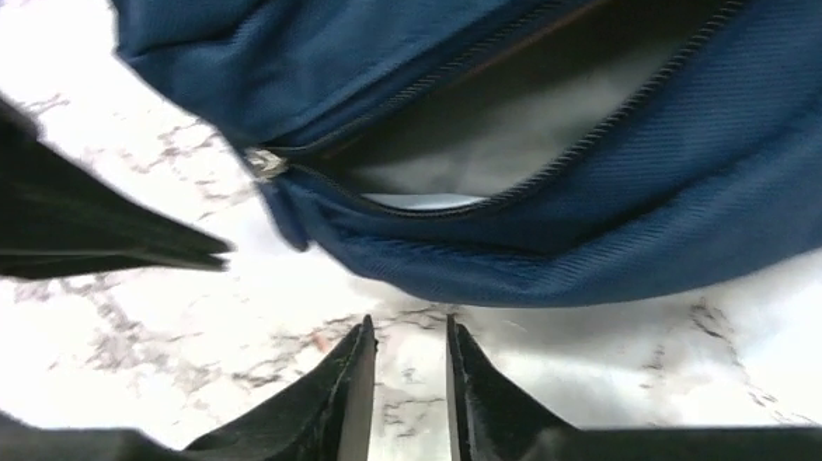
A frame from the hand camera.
(1) Figure out whether the small metal zipper slider @ column 268, row 166 lies left or right of the hand.
Solution: left
(2) how far till the fingertips are even with the small metal zipper slider @ column 268, row 166
Solution: ~3.5 centimeters
